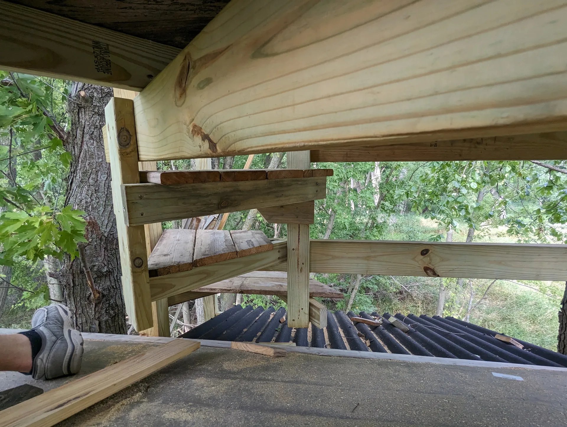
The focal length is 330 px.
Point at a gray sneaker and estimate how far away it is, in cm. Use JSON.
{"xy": [56, 343], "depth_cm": 84.7}
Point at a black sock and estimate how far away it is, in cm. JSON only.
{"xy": [34, 343], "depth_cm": 84.3}
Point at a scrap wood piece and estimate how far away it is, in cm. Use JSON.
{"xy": [258, 348], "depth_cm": 98.2}
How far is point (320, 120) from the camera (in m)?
0.368
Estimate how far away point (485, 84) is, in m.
0.285
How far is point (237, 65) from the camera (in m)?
0.444
